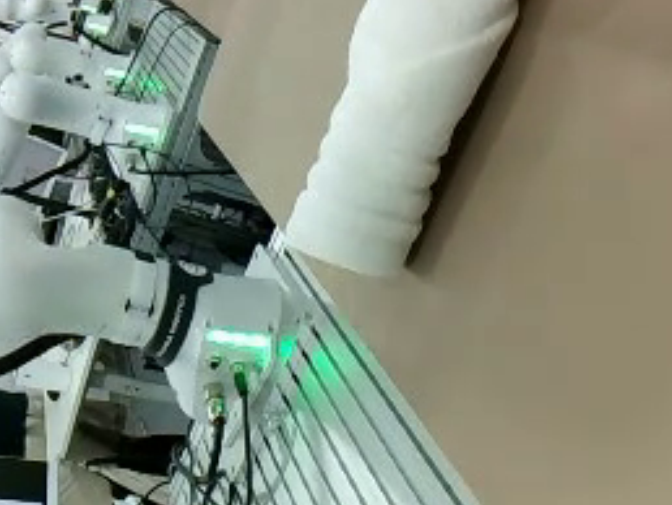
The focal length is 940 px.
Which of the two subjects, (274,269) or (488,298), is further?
(274,269)

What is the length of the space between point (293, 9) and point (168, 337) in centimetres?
42.5

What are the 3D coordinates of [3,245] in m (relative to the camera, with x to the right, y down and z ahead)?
(-0.367, -0.011, 0.998)

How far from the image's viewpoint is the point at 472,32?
0.534 m

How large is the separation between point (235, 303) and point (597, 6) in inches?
29.02

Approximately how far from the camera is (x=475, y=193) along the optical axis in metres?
0.552

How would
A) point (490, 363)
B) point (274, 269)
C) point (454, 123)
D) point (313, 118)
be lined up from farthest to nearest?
point (274, 269)
point (313, 118)
point (454, 123)
point (490, 363)

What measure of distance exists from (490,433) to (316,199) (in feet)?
0.623

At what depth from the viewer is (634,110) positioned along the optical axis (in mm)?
437

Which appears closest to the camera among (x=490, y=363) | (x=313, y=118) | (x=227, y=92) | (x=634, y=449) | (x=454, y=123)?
(x=634, y=449)

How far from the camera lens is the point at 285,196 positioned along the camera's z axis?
835mm

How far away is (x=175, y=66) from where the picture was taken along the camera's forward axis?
2.537 meters

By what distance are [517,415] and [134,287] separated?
28.52 inches

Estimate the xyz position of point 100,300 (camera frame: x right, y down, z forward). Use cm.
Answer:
(-27.5, 5.4, 107.3)

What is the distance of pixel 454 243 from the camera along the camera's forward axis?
55.5cm

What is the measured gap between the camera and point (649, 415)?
0.372 meters

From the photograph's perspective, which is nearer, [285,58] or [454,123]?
[454,123]

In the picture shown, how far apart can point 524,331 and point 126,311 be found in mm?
714

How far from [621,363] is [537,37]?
0.720ft

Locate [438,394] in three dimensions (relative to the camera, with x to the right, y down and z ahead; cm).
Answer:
(5.8, 7.9, 52.3)

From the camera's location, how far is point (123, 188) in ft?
7.778

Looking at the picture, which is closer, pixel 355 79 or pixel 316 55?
pixel 355 79

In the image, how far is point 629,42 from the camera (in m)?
0.454
